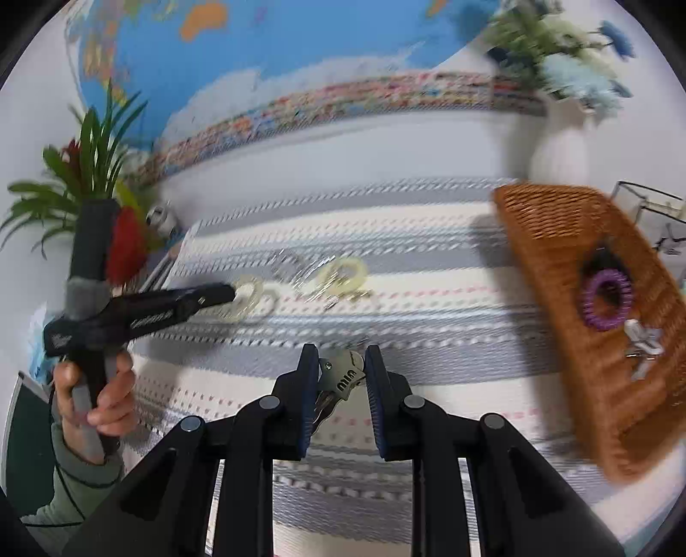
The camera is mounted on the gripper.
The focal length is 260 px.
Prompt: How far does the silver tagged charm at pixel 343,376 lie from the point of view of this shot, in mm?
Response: It's roughly 120 mm from the lens.

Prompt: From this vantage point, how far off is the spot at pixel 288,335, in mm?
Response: It's about 250 mm away.

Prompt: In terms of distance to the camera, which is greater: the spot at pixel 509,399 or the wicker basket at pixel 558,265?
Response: It would be the wicker basket at pixel 558,265.

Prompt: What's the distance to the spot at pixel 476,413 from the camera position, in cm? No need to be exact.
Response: 16 cm.

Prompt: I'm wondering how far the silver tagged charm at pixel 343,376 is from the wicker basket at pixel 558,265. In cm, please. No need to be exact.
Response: They're about 24 cm apart.

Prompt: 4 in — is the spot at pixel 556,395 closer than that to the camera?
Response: no

